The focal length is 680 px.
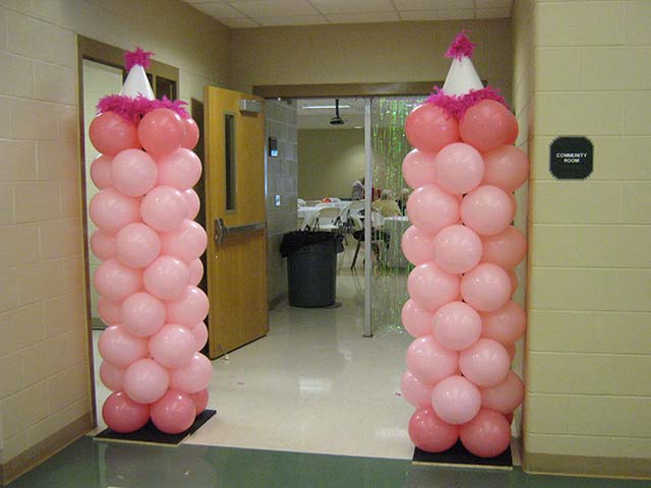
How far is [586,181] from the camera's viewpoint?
2980 mm

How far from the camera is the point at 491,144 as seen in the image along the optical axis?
121 inches

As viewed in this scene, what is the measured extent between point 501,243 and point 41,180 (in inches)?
87.0

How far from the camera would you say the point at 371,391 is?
440cm

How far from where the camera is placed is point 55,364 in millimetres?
3424

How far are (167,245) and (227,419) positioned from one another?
3.60ft

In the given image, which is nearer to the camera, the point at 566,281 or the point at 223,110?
the point at 566,281

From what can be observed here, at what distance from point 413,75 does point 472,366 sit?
322 cm

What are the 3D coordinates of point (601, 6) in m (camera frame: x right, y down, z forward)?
(1.19, -1.02, 2.92)

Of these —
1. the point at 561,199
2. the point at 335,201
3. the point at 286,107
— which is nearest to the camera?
the point at 561,199

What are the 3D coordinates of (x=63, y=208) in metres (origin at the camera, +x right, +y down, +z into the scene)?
(-1.33, -0.18, 3.46)

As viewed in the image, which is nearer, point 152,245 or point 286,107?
point 152,245

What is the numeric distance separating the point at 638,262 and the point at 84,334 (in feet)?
9.15

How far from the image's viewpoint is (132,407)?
11.6 feet

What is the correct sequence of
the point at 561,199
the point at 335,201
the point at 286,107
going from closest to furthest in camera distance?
the point at 561,199
the point at 286,107
the point at 335,201

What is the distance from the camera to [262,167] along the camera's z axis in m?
5.77

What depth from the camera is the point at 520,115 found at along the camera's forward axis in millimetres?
4027

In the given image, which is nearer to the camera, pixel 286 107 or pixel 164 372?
pixel 164 372

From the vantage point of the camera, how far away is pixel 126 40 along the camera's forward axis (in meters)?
4.11

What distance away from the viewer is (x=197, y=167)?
11.7 ft

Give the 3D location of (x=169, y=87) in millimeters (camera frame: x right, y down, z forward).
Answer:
(-1099, -1099, 4789)

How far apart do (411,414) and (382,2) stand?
2973 millimetres

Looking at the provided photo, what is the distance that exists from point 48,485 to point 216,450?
793 mm
